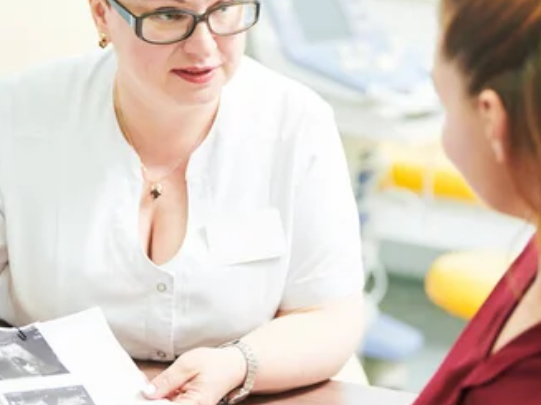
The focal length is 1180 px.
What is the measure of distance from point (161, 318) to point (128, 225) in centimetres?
13

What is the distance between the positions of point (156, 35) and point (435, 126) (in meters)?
1.39

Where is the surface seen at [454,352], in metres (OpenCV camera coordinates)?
(0.18, 0.15, 1.16)

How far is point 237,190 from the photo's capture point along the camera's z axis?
1627 mm

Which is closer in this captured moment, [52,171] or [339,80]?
[52,171]

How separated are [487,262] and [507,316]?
181 centimetres

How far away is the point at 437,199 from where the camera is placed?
3889 mm

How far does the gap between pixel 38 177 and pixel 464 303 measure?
1.40 metres

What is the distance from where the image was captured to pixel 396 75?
2.84 meters

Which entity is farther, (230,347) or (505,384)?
(230,347)

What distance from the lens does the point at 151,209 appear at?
5.35 ft

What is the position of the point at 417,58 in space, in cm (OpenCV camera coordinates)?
(37, -37, 298)

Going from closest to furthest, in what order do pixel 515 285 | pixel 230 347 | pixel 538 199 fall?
pixel 538 199 → pixel 515 285 → pixel 230 347

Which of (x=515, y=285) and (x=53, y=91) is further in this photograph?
(x=53, y=91)

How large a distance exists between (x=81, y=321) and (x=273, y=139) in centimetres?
37

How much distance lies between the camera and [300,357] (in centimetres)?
151

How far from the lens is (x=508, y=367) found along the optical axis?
101 cm

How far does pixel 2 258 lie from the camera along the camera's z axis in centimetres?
168

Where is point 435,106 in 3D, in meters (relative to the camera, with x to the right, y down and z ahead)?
(0.39, -0.23, 2.76)

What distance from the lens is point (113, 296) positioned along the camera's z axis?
160 cm

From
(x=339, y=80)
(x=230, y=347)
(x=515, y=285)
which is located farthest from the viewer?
(x=339, y=80)

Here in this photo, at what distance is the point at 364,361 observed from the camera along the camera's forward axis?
3345 millimetres

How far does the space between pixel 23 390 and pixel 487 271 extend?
1.66 meters
